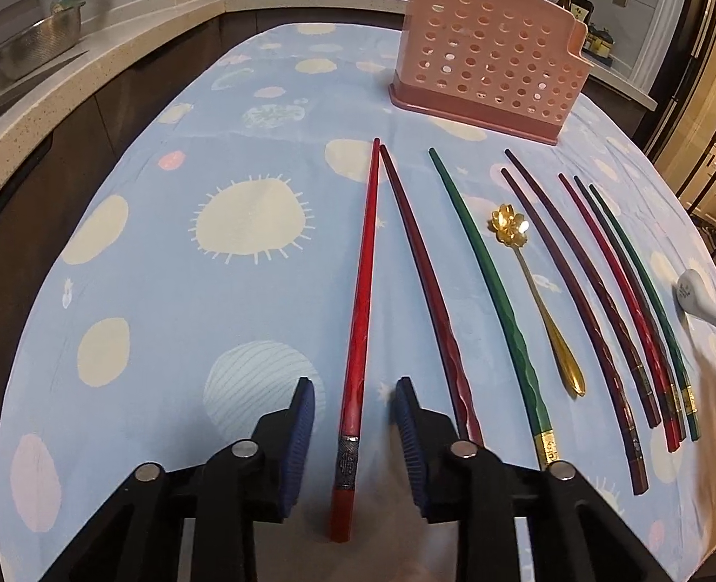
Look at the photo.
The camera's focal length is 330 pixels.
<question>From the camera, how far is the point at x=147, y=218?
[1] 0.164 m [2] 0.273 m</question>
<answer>1</answer>
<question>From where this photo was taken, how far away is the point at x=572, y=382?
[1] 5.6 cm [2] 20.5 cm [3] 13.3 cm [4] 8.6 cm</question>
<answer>3</answer>
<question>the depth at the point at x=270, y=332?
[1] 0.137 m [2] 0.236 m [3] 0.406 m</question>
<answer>1</answer>
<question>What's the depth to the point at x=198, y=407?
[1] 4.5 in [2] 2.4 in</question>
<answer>1</answer>
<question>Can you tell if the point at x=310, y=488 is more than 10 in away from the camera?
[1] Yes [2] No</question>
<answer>2</answer>
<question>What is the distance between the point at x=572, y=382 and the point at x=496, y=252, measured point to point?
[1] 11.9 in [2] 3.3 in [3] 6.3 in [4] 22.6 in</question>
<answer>2</answer>
